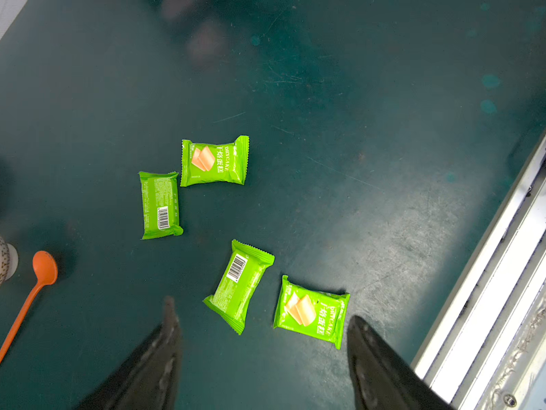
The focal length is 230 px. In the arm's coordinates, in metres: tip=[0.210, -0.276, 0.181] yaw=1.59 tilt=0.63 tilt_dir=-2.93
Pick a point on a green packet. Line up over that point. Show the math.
Green packet: at (228, 302)
Where the gripper would land: (285, 268)
Offset right in the picture ≈ -0.063 m
Offset up in the picture ≈ -0.032 m
Picture right, in the arm's axes = (cos(yaw), sin(yaw)) = (cos(1.59), sin(1.59)) = (-0.019, 1.000)
Picture up, in the arm's axes = (-sin(yaw), cos(yaw)) = (-1.000, -0.019)
Move = offset right · picture right + offset up · picture up = -0.063 · (-0.019, 1.000) + (-0.032) · (-1.000, -0.019) = (0.033, -0.062) m
New position = tip + move = (0.210, -0.276) + (0.033, -0.062) = (0.243, -0.338) m
Distance to move = √(0.033² + (-0.062)²) = 0.070 m
Already lined up (within 0.02 m)? 0.070 ≥ 0.02, so no
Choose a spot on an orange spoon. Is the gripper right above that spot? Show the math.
Orange spoon: at (46, 271)
Where the gripper would land: (285, 268)
Offset right in the picture ≈ -0.301 m
Offset up in the picture ≈ -0.004 m
Picture right, in the arm's axes = (cos(yaw), sin(yaw)) = (cos(1.59), sin(1.59)) = (-0.019, 1.000)
Picture up, in the arm's axes = (-sin(yaw), cos(yaw)) = (-1.000, -0.019)
Move = offset right · picture right + offset up · picture up = -0.301 · (-0.019, 1.000) + (-0.004) · (-1.000, -0.019) = (0.010, -0.301) m
New position = tip + move = (0.210, -0.276) + (0.010, -0.301) = (0.220, -0.577) m
Distance to move = √(0.010² + (-0.301)²) = 0.301 m
Lined up (within 0.02 m)? 0.301 ≥ 0.02, so no
